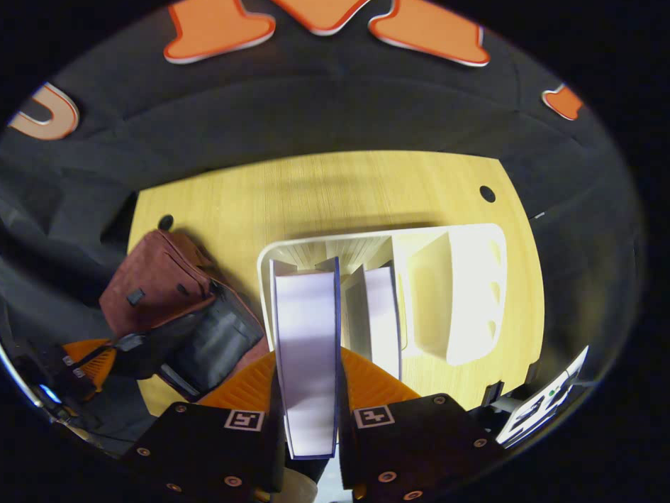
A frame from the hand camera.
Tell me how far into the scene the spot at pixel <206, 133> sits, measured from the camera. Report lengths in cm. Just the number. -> 29.0
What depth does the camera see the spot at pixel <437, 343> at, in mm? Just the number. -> 324
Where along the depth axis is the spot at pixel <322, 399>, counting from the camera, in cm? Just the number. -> 10.3
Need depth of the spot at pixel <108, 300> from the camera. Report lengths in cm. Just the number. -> 27.0
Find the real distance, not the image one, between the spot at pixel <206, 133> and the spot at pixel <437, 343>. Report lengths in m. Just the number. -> 0.550
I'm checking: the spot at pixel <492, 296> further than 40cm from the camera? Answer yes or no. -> No
